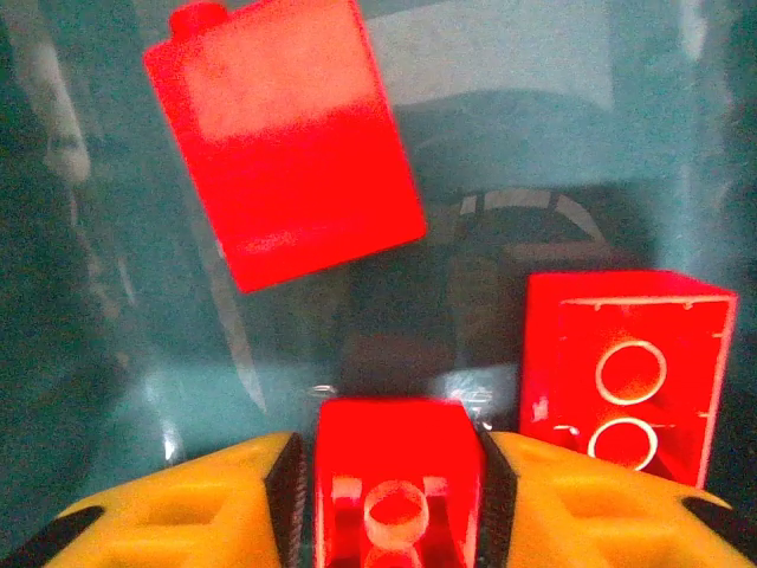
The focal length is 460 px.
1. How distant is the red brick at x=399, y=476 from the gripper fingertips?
Something like 0.9 cm.
